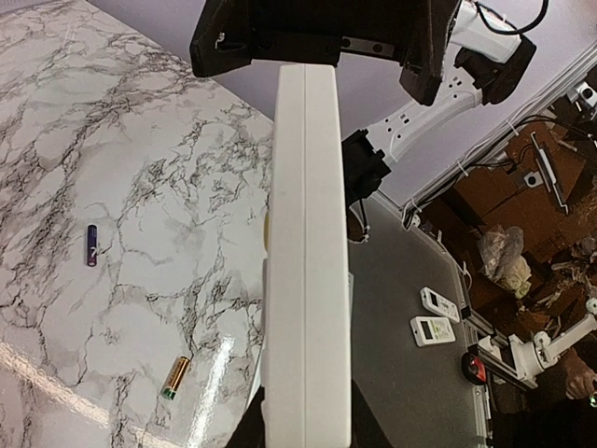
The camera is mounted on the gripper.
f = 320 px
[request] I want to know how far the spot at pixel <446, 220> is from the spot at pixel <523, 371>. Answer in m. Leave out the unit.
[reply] 1.549
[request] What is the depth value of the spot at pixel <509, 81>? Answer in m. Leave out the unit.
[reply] 0.355
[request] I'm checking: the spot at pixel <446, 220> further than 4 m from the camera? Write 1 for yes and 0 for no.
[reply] 0
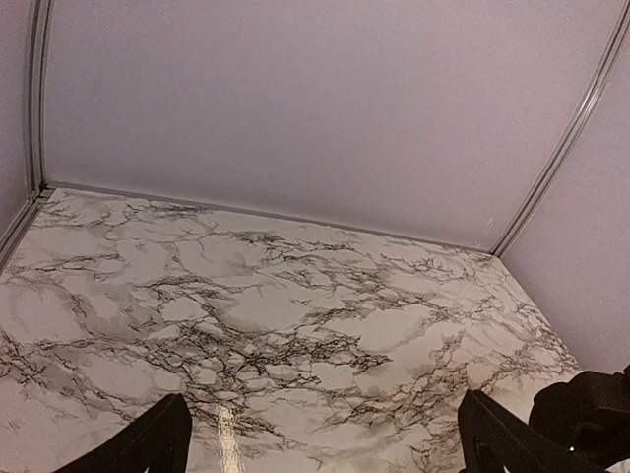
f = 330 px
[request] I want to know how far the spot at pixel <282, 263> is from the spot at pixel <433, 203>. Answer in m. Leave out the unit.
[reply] 0.428
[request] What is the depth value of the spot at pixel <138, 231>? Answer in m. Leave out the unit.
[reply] 0.466
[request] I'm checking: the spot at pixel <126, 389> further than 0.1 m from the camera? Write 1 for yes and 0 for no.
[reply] 1
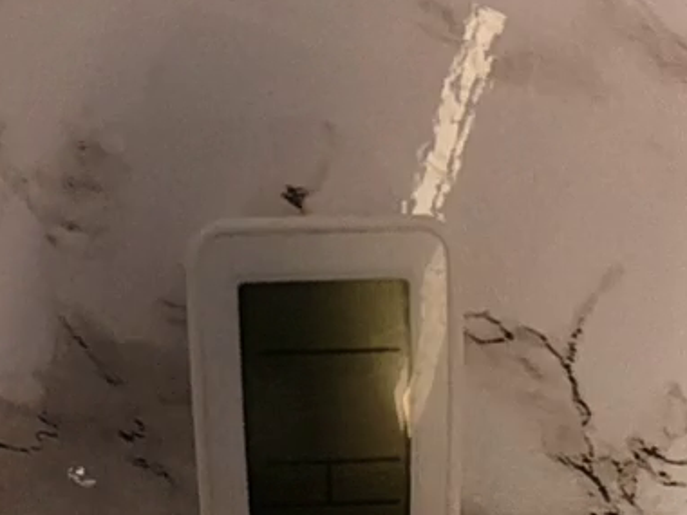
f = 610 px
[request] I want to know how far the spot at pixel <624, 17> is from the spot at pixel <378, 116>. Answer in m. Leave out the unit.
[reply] 0.051
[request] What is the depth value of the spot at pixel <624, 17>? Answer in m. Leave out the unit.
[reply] 0.098
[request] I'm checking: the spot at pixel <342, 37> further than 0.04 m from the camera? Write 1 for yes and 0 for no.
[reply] 1
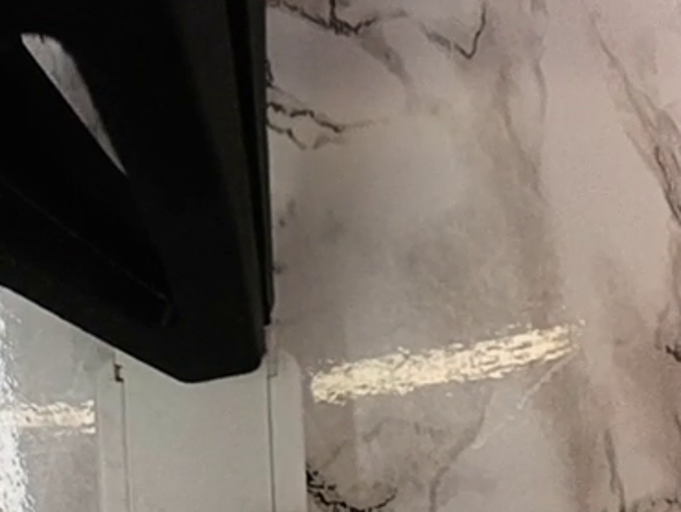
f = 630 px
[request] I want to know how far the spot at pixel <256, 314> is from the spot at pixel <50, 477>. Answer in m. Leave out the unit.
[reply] 0.066
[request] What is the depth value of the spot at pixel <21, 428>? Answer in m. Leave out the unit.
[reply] 0.114
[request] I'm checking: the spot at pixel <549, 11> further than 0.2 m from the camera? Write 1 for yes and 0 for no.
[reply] 0
